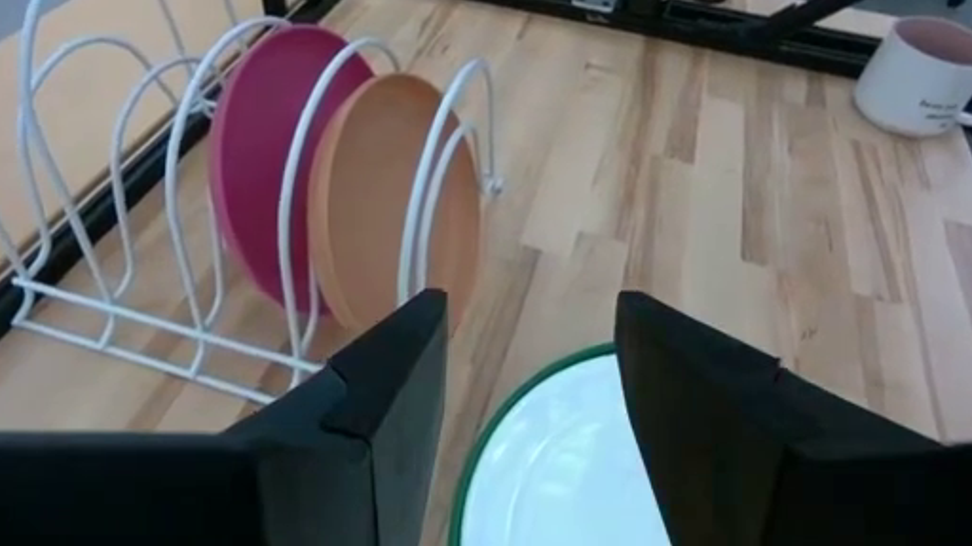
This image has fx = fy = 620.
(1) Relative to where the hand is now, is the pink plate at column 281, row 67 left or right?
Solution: left
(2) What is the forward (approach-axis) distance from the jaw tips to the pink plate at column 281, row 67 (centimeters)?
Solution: 29
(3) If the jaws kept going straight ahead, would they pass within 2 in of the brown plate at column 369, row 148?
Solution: nope
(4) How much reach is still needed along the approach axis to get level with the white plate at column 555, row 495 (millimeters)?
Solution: 192
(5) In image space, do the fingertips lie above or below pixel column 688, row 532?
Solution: above
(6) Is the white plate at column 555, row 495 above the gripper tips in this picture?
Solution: nope
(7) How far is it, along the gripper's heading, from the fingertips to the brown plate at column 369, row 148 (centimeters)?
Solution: 26
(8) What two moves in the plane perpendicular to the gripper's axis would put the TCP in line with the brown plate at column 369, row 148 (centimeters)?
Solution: left: 7; down: 3
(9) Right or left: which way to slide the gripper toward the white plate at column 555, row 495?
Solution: right
